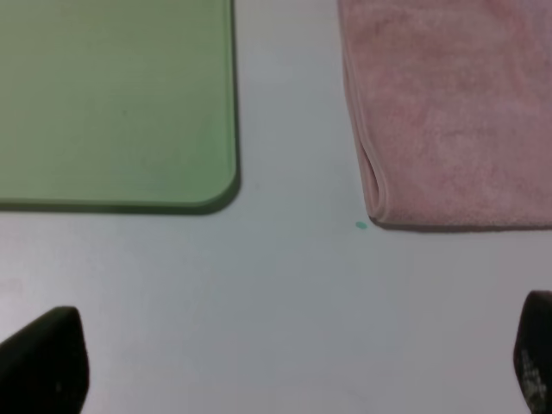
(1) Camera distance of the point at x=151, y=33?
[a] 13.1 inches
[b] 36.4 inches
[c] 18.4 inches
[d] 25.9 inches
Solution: [c] 18.4 inches
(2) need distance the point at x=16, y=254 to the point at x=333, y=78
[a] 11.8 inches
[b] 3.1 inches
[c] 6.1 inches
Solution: [a] 11.8 inches
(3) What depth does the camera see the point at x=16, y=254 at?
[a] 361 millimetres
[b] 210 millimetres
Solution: [a] 361 millimetres
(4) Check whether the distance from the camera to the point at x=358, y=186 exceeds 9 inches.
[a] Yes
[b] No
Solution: [a] Yes
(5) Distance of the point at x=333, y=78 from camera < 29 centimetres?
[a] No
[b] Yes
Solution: [a] No
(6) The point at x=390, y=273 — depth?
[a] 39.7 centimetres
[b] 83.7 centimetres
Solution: [a] 39.7 centimetres
